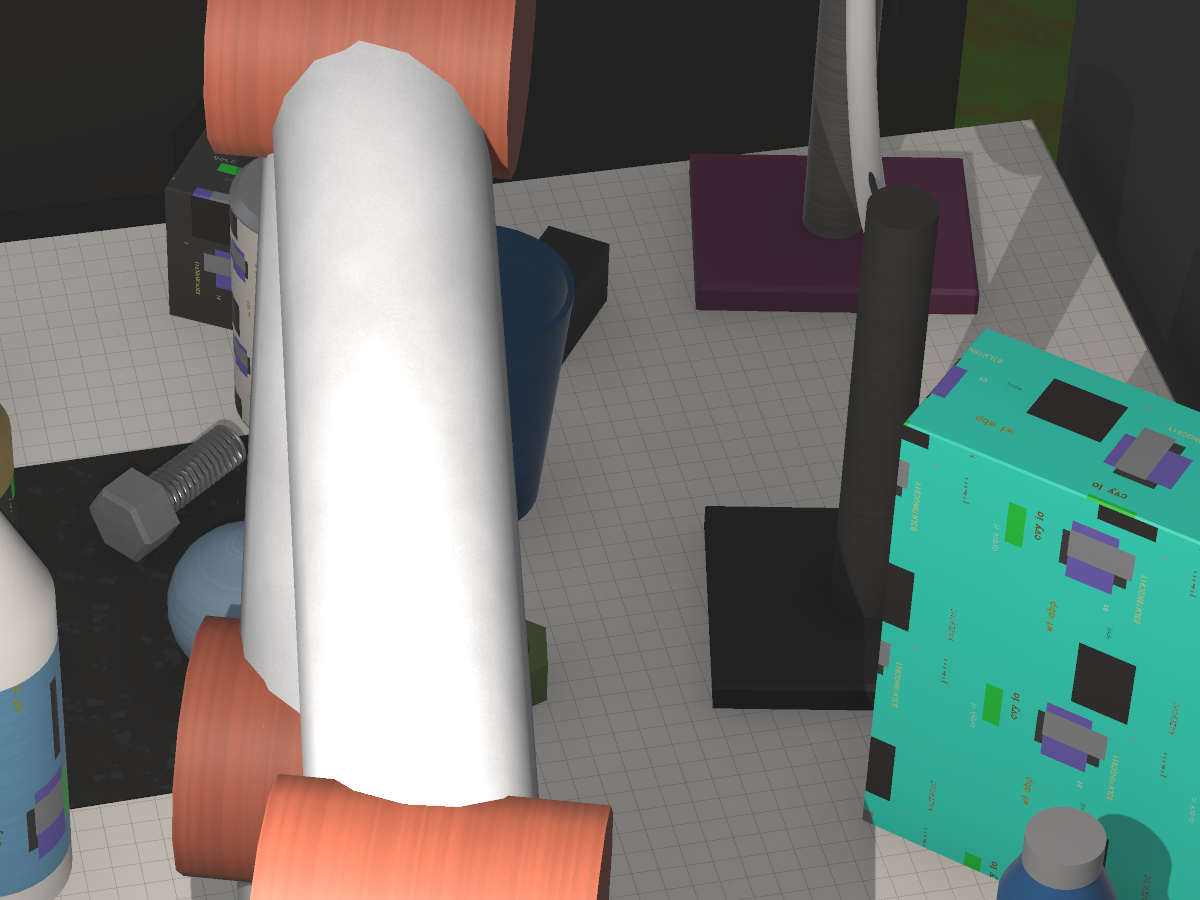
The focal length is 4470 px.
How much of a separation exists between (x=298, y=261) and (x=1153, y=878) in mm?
484

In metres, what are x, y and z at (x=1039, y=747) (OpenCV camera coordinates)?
(0.168, 0.114, 1.708)

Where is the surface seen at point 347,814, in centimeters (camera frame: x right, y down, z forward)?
(-7.4, 10.6, 130.5)

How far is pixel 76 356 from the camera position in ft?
6.517

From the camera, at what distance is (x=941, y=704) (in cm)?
172.4

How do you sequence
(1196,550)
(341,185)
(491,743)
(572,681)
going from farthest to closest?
(572,681) > (1196,550) > (341,185) > (491,743)

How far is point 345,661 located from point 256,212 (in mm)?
558

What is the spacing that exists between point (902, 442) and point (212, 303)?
0.450 m

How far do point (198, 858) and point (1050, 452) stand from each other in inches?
13.68

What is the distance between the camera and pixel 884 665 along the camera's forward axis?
5.670ft

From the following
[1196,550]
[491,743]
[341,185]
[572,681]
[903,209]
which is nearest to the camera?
[491,743]

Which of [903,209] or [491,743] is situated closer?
[491,743]

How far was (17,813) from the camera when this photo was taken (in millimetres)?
1694

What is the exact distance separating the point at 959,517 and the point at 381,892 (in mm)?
434

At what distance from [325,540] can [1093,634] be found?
398 mm

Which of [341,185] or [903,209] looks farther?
[903,209]

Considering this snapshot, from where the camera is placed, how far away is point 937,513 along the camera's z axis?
166.5 centimetres

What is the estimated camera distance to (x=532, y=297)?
1.893 metres

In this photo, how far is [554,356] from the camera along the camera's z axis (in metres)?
1.854

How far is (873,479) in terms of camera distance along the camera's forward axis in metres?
1.804

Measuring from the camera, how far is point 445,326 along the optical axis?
4.578 feet

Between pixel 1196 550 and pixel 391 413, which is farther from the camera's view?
pixel 1196 550

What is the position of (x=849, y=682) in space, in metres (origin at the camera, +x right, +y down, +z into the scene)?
(0.102, 0.095, 1.825)
